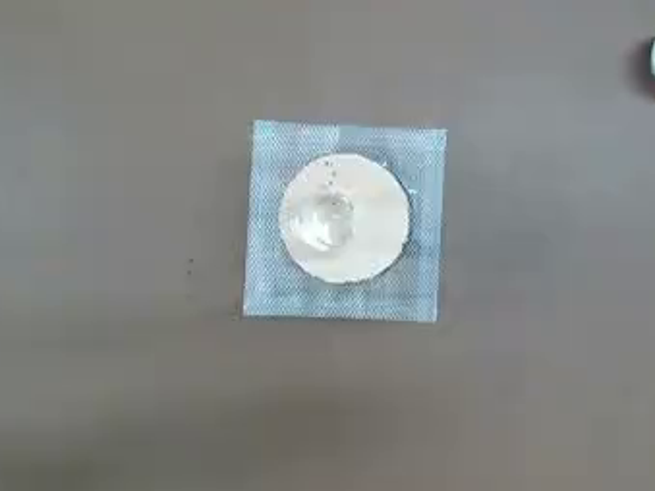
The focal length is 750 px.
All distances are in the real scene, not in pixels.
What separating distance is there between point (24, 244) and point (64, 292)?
52 mm

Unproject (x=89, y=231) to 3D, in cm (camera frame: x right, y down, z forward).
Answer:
(-19.3, -1.2, 63.6)

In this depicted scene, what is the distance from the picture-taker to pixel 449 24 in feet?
1.935

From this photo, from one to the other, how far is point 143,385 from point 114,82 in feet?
0.818

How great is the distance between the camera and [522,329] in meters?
0.591

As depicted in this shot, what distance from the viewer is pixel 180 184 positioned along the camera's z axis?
62.4cm

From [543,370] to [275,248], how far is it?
0.251 m

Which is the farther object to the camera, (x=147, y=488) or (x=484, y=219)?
(x=147, y=488)

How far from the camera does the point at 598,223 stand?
22.83 inches

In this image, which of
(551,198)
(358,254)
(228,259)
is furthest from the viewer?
(228,259)

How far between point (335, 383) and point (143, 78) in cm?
29.2

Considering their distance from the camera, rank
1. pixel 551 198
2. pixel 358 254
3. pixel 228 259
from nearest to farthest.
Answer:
pixel 358 254 → pixel 551 198 → pixel 228 259

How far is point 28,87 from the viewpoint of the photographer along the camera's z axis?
63.8cm

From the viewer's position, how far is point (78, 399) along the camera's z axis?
644mm

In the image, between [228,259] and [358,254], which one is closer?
[358,254]

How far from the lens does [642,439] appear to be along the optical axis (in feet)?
1.907

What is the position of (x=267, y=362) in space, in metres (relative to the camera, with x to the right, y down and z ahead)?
(-0.048, 0.096, 0.621)

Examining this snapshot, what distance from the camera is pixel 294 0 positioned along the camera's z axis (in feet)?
1.988

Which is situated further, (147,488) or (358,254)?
(147,488)

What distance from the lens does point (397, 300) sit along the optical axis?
486 mm

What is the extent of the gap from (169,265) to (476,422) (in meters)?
0.282

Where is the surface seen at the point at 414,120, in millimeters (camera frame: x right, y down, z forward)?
(70, -99, 597)

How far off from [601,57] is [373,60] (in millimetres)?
180
